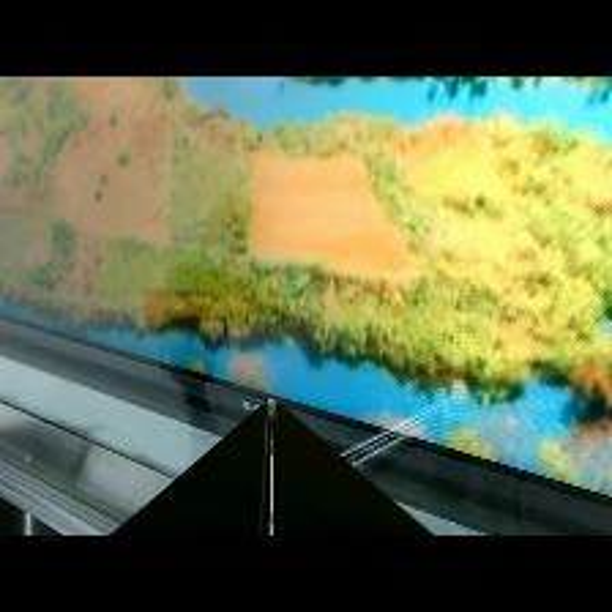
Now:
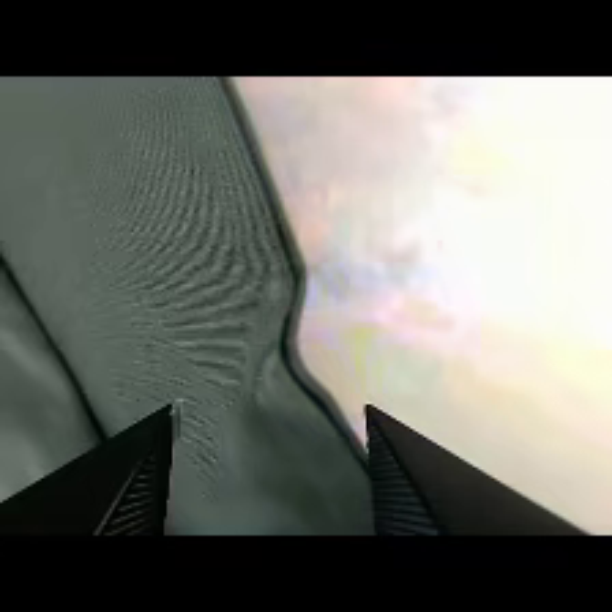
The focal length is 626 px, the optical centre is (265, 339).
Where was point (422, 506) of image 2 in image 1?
on the gripper
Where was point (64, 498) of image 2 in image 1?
on the gripper
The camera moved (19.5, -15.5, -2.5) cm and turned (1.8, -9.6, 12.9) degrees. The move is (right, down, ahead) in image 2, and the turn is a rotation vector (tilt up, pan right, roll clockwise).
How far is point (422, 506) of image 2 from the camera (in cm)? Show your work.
Same point in image 1: it moves with the camera, so can't triangulate
Estimated depth ≈ 13.1 cm
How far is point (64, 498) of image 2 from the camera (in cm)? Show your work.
Same point in image 1: it moves with the camera, so can't triangulate
Estimated depth ≈ 11.1 cm
